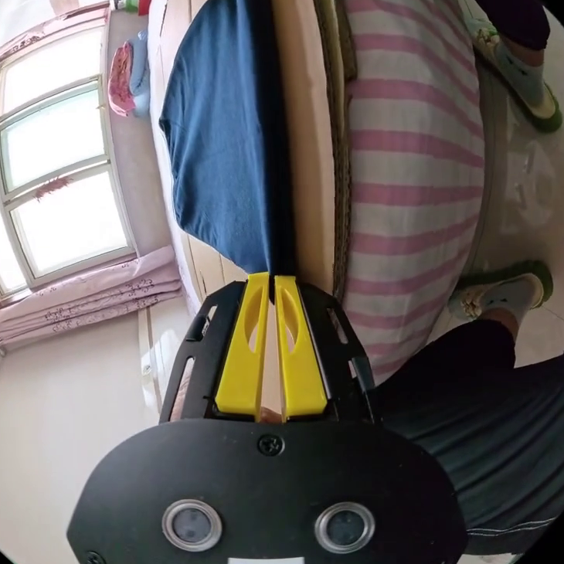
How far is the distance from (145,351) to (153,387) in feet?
1.768

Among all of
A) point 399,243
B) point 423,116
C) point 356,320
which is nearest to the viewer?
point 423,116

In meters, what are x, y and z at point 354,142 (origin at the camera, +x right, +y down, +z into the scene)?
(0.066, -0.122, 0.164)

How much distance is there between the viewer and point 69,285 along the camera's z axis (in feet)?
6.747

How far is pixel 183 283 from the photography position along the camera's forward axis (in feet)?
8.470

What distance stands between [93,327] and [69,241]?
52.33 inches

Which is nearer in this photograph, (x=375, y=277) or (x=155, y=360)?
(x=375, y=277)

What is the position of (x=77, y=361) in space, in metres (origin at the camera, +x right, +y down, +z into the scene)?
(-2.613, 1.063, 1.905)

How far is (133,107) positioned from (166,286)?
7.698 ft

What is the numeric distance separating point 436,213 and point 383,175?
8.8 cm

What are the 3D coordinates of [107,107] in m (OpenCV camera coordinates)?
(-2.126, -2.175, 1.570)

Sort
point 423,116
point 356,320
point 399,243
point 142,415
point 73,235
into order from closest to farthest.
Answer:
point 423,116, point 399,243, point 356,320, point 142,415, point 73,235

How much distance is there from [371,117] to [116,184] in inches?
123.86

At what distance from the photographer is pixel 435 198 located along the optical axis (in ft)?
0.624

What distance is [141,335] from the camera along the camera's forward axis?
2430 mm

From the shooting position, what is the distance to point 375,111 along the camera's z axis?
0.471 feet

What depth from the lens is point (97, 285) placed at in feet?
7.494

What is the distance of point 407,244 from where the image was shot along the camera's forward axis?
0.209 metres

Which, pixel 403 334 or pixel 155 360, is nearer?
pixel 403 334

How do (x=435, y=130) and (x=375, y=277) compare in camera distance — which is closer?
(x=435, y=130)

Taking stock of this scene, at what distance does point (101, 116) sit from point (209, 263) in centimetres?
307.1

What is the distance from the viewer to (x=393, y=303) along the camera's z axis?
9.99 inches

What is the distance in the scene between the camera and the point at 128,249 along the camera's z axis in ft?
8.648
